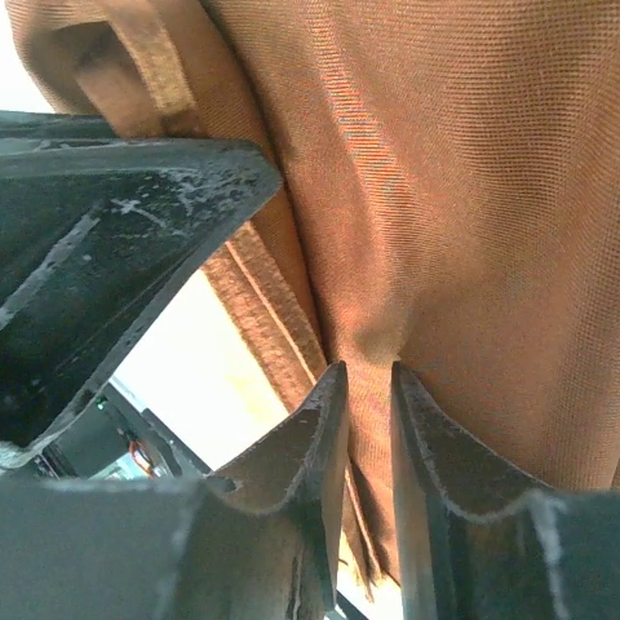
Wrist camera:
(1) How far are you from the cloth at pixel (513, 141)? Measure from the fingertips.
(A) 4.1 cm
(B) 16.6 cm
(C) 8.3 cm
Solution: C
